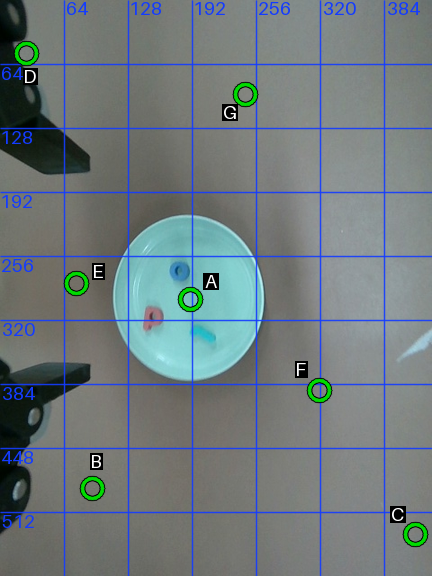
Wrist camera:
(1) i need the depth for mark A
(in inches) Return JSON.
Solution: {"value_in": 17.4}
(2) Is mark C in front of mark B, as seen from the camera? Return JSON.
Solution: {"value": true}
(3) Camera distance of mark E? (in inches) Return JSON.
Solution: {"value_in": 19.8}
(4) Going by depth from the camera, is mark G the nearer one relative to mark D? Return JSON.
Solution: {"value": true}
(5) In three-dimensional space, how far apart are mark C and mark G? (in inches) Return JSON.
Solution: {"value_in": 20.8}
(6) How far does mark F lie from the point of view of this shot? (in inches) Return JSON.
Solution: {"value_in": 15.7}
